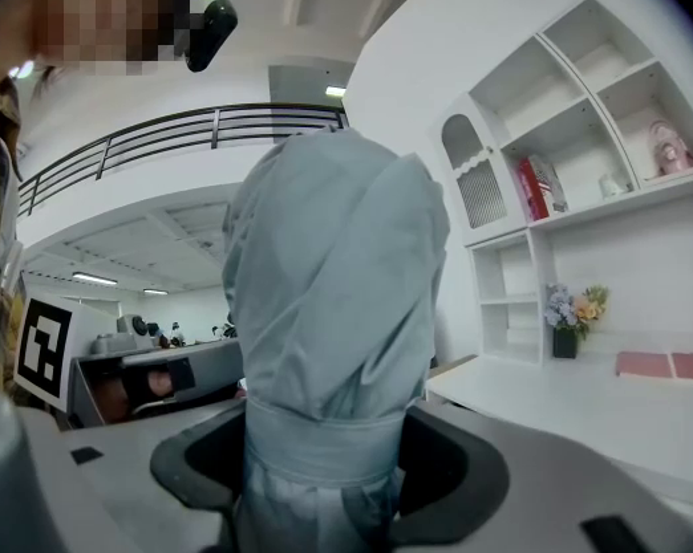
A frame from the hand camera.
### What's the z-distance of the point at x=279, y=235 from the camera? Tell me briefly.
Around 7.0 cm.

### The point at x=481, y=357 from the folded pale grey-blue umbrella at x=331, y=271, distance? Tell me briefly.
Roughly 100.3 cm in a straight line.

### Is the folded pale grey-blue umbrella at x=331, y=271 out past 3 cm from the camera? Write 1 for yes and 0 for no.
1

